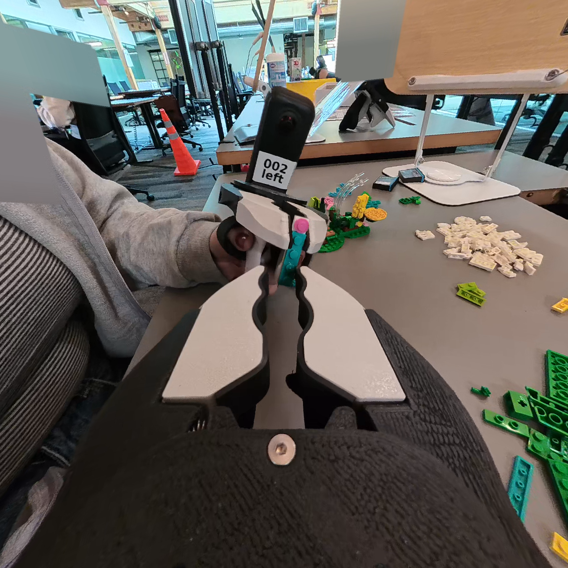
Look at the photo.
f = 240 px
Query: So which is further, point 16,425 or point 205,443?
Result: Point 16,425.
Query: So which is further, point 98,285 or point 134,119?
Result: Point 134,119.
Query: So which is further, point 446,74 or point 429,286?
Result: Point 446,74.
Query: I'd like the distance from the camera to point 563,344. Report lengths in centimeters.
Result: 20.8 centimeters.
